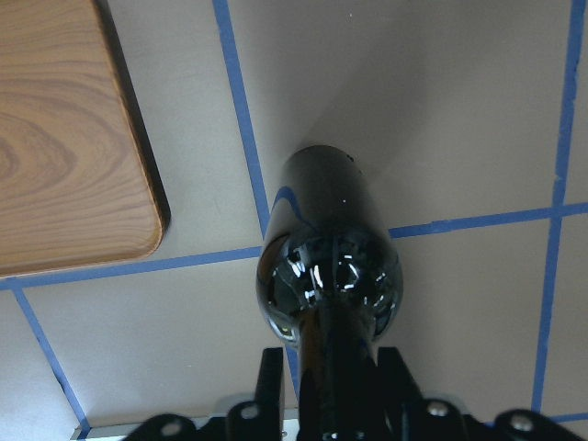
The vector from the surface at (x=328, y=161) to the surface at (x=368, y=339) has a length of 16.1 cm.
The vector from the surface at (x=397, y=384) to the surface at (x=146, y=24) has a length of 28.7 cm.
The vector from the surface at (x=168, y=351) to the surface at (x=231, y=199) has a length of 17.7 cm.
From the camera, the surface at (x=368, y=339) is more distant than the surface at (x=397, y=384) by 3.9 cm.
